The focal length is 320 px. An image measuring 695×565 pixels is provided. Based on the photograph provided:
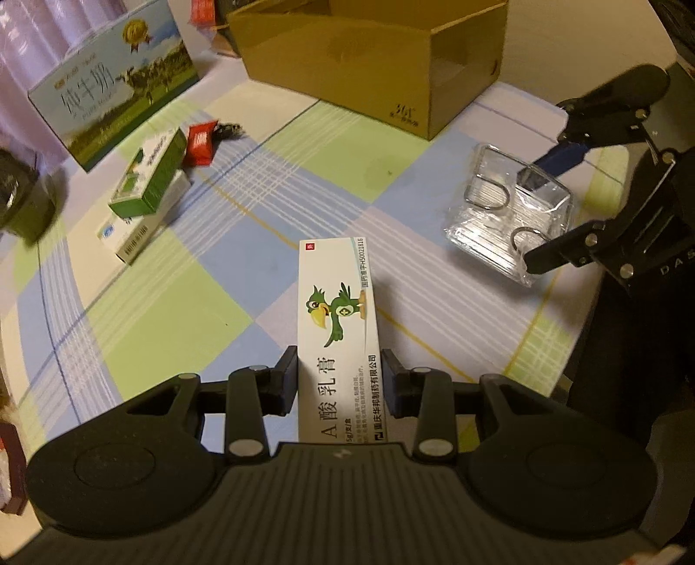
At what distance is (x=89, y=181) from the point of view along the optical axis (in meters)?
0.41

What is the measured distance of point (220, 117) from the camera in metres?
0.41

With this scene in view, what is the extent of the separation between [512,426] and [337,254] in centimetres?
12.8

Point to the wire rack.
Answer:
(504,209)

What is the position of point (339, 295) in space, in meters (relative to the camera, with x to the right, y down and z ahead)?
(-0.001, 0.009, 0.160)

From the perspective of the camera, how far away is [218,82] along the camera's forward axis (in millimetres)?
473

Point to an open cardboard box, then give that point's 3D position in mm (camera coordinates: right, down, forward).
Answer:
(348, 65), at (7, -234, 305)

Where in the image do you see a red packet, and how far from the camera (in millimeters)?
[200, 144], 352 millimeters

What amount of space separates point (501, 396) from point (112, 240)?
38.0 centimetres

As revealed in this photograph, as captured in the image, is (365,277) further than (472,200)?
No

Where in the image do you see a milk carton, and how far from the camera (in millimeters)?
[117, 87], 373 millimeters

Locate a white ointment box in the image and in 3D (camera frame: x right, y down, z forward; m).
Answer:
[337, 313], at (-0.002, 0.017, 0.155)

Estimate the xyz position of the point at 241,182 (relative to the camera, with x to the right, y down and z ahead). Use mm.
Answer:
(-111, -104, 337)

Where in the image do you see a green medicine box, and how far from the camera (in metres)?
[148, 178], 0.286 metres

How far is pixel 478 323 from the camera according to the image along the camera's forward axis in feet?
0.75

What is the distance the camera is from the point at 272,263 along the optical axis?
28.0 centimetres

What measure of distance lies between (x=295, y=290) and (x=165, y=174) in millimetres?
208

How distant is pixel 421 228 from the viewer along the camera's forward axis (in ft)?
0.90

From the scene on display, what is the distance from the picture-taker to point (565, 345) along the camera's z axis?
20.4 centimetres

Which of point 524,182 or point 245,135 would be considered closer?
point 524,182

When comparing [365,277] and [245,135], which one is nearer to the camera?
[365,277]

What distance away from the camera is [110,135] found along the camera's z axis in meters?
0.42

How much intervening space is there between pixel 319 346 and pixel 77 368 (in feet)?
1.01
